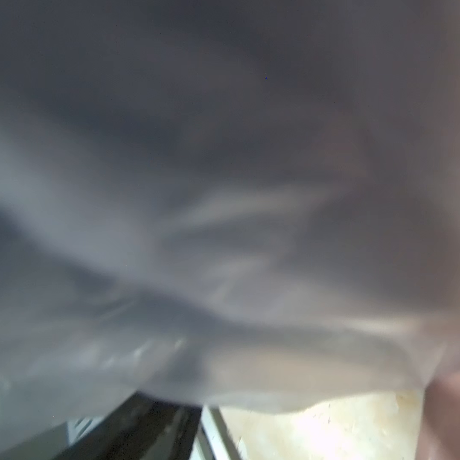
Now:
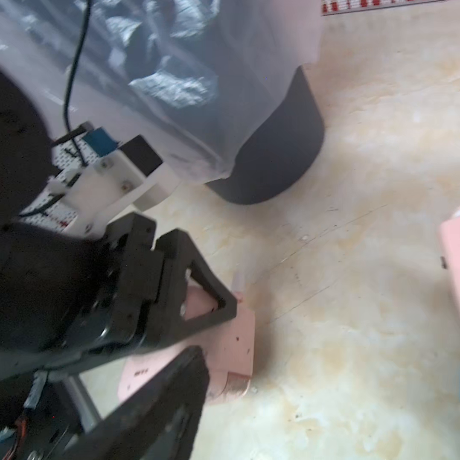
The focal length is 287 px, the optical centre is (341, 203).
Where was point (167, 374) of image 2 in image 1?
on the gripper
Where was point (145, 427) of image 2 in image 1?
on the gripper
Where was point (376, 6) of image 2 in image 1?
out of view
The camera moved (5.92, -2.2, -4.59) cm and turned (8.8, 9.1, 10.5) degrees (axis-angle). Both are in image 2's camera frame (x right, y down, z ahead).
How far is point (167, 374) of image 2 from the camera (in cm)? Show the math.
Match in image 1: it moves with the camera, so can't triangulate
Depth by eye ≈ 7.8 cm
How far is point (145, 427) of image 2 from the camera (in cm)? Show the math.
Match in image 1: it moves with the camera, so can't triangulate
Depth by eye ≈ 6.8 cm
